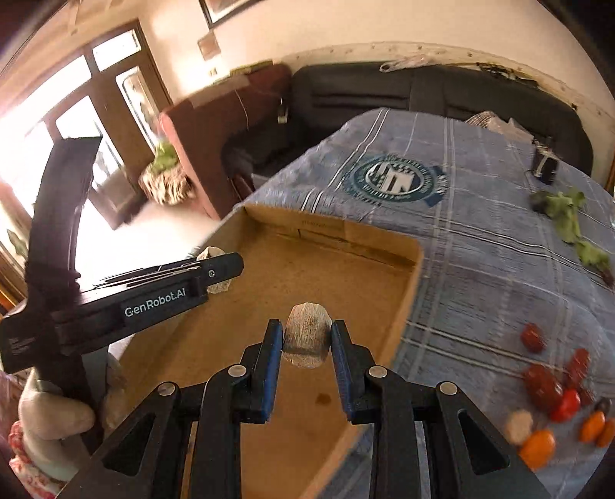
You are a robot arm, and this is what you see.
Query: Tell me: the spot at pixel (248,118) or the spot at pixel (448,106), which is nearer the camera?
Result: That would be the spot at pixel (448,106).
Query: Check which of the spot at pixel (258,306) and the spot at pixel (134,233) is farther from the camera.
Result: I'd go with the spot at pixel (134,233).
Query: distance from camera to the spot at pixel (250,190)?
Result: I'd estimate 135.2 cm.
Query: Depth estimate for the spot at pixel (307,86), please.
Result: 117.5 cm or so.
